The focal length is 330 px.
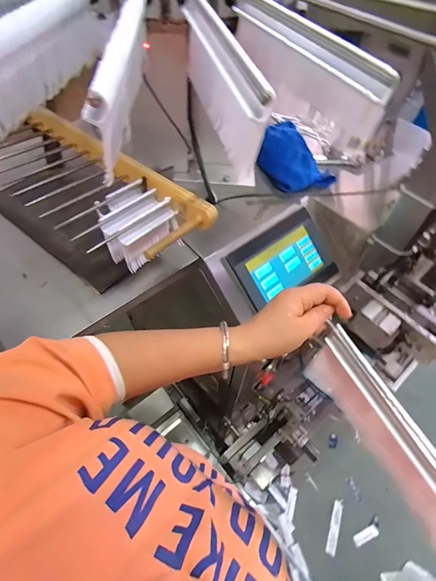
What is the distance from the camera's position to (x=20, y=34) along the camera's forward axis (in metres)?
0.26

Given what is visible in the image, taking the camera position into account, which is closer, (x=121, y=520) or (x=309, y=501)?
(x=121, y=520)

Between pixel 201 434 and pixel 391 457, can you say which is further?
pixel 201 434

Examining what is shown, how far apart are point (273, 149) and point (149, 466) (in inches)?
23.78

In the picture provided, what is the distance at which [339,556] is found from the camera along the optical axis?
1.15 m

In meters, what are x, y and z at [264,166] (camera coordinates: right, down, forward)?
(0.094, -0.253, 0.670)

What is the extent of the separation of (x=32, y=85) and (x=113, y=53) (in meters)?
0.11

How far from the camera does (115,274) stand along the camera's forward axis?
499mm

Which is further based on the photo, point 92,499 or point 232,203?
point 232,203

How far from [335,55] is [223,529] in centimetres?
40.3

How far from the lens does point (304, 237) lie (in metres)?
0.62

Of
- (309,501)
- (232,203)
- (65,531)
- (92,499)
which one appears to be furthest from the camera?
(309,501)

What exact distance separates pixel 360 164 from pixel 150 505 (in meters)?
0.71

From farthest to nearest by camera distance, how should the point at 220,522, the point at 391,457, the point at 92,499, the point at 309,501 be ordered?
the point at 309,501 > the point at 391,457 > the point at 220,522 > the point at 92,499

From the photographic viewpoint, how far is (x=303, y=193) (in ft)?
2.14

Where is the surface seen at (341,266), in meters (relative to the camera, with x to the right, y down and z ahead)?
(0.241, -0.049, 0.649)

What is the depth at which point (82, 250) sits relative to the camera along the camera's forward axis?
511mm

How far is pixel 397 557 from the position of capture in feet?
3.67

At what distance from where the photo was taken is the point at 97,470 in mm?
250

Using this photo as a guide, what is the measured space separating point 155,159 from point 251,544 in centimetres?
57.4

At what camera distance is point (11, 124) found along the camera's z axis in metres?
0.29

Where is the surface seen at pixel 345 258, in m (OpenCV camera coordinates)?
(0.246, -0.063, 0.641)

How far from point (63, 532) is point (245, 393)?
0.84 metres
